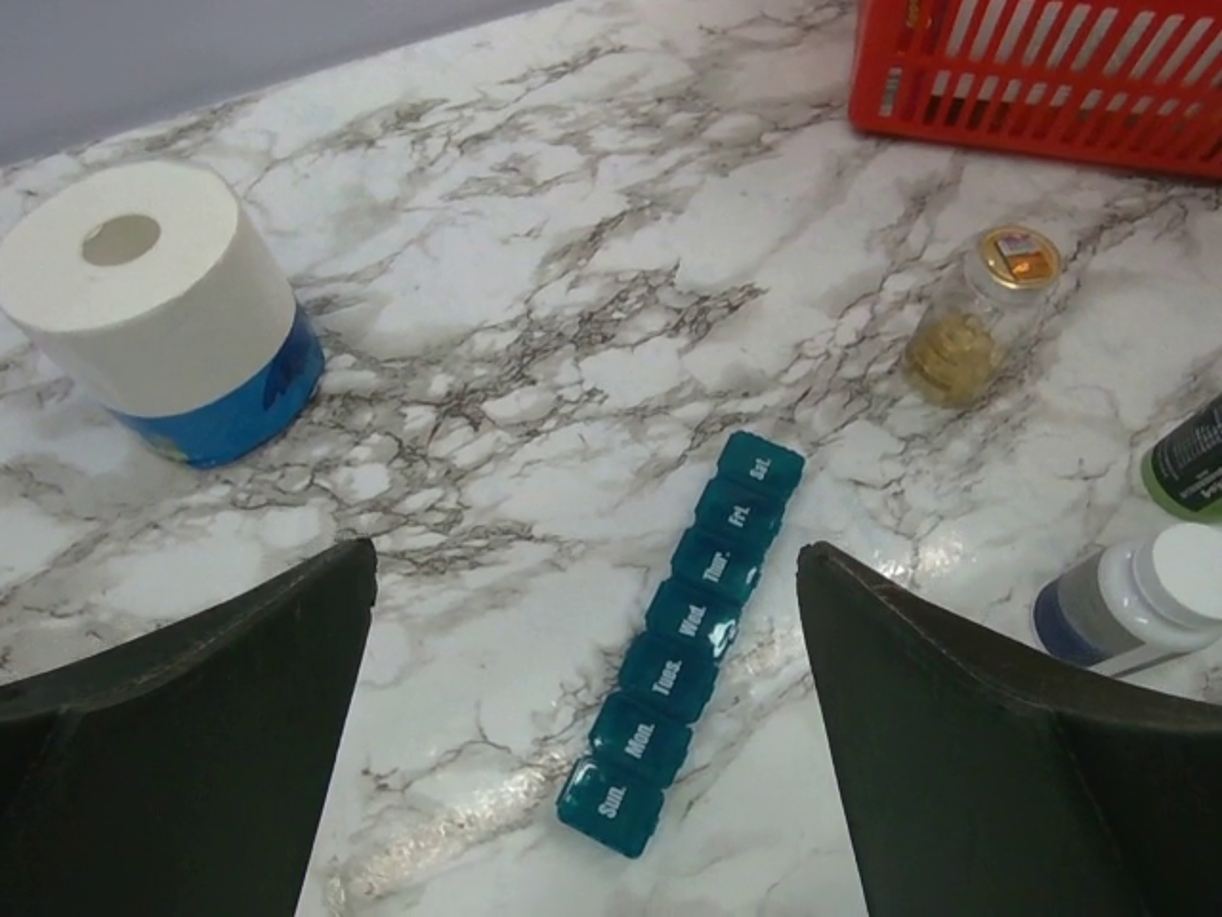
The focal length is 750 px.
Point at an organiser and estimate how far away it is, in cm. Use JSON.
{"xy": [613, 797], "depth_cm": 30.2}
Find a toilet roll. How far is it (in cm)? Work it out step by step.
Position in the image: (142, 277)
Edge pixels: (89, 388), (251, 226)
Apparent size = √((251 - 89)² + (388 - 226)²) = 229 px
Actual size ≈ 10.4 cm
Depth = focal length · actual size / apparent size = 750 · 10.4 / 229 = 34.1 cm
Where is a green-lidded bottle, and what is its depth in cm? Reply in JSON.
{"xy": [1180, 469], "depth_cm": 36.7}
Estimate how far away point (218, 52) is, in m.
0.53
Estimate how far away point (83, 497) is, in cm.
39.2
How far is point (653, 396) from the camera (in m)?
0.42
